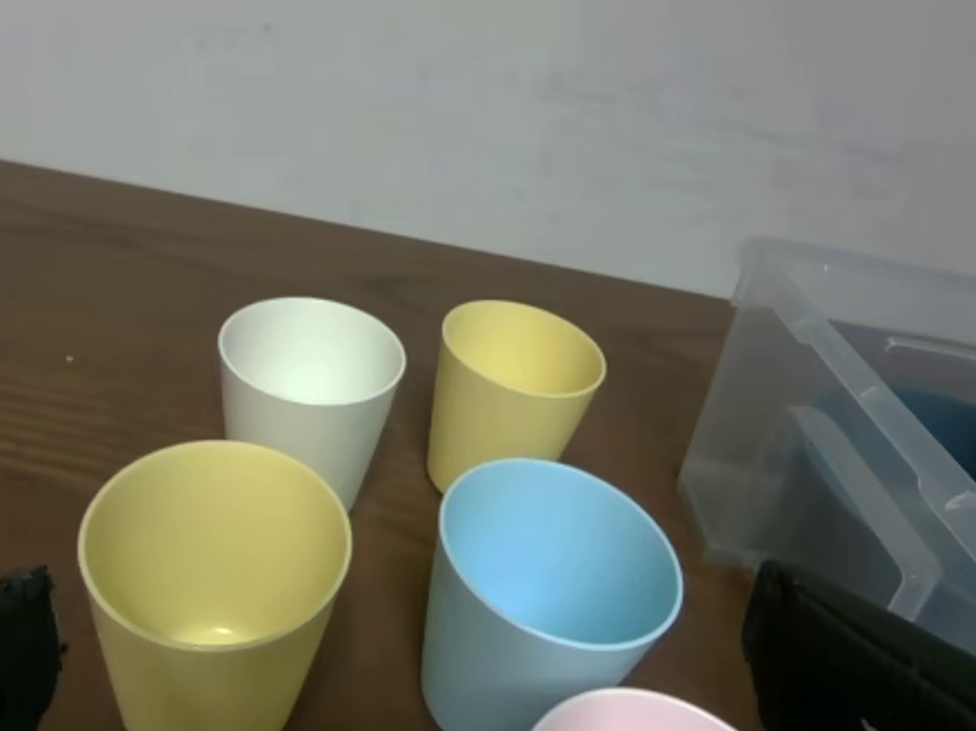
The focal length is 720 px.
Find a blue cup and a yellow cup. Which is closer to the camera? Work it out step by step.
Blue cup: pixel (556, 578), depth ~ 27.1 cm
Yellow cup: pixel (523, 363), depth ~ 35.8 cm
Depths: 27.1 < 35.8
Closer to the camera: blue cup
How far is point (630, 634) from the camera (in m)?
0.235
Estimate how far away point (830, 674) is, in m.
0.067
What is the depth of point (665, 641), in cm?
30.1
